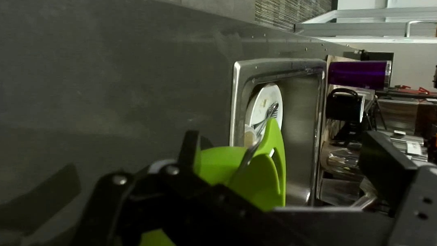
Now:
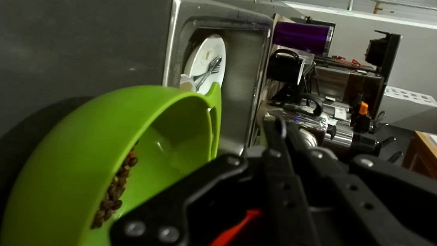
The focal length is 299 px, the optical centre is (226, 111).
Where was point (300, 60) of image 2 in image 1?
[359, 98]
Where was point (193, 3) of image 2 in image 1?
[251, 64]
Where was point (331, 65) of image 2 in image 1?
[395, 96]
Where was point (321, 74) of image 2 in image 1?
[386, 106]
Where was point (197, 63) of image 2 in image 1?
[256, 111]
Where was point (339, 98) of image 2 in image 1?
[410, 131]
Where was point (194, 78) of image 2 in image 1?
[254, 126]
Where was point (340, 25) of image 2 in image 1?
[399, 53]
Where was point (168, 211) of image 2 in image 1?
on the gripper
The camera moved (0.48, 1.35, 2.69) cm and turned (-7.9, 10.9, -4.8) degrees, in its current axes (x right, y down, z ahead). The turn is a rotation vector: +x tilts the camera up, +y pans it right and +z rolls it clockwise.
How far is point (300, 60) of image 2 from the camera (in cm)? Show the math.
Match in image 1: (359, 98)
Lens distortion: small
With the camera's turn undone = (359, 98) rotated by (7.9, -10.9, 4.8) degrees = (299, 67)
Parallax in y = 67 - 60 = 7 px, too small to triangulate
Depth ≈ 88.4 cm
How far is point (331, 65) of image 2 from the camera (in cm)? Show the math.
Match in image 1: (395, 96)
Lens distortion: small
With the camera's turn undone = (395, 96) rotated by (7.9, -10.9, 4.8) degrees = (330, 68)
Parallax in y = 68 - 65 = 3 px, too small to triangulate
Depth ≈ 158.1 cm
